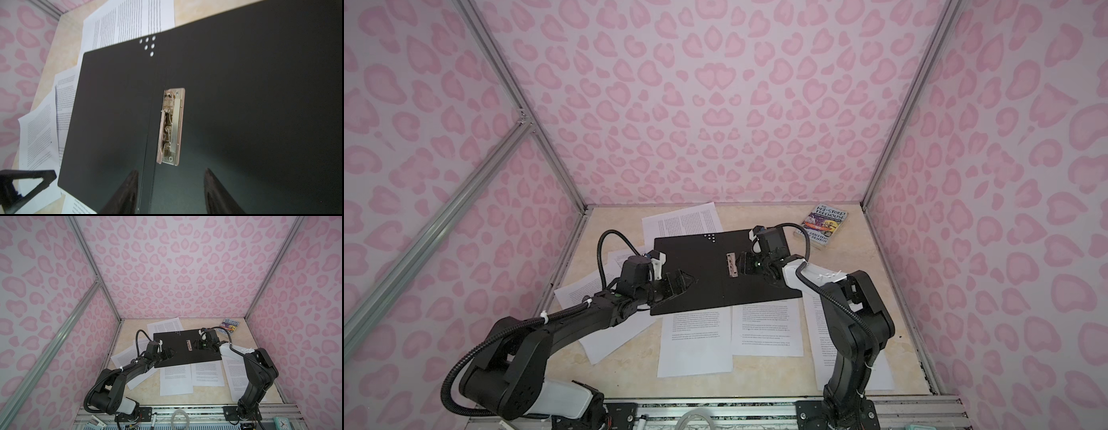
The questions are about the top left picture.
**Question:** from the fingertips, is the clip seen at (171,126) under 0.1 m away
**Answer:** Yes.

